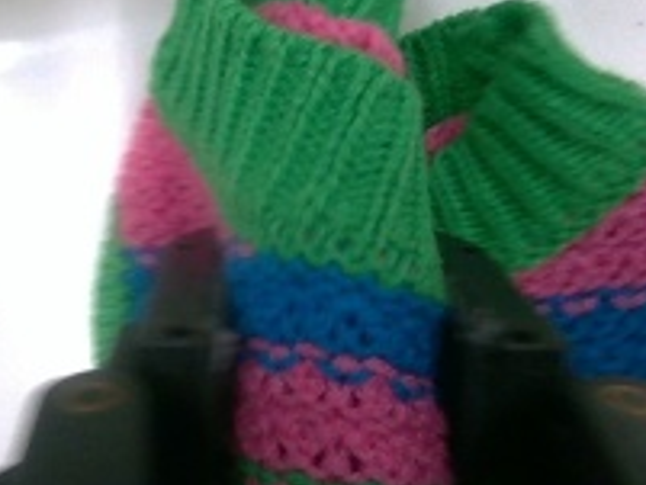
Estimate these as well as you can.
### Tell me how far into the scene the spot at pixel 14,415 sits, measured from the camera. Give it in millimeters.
I'd say 112 mm.

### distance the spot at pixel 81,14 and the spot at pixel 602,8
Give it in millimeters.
approx 87 mm

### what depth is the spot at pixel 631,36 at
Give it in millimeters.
123 mm or so.

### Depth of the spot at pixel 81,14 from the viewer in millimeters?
That's 112 mm.

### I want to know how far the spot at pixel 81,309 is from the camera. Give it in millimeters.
Close to 113 mm.

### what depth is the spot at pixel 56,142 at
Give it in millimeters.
I'd say 113 mm.

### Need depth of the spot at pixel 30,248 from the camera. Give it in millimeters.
It's roughly 113 mm from the lens.

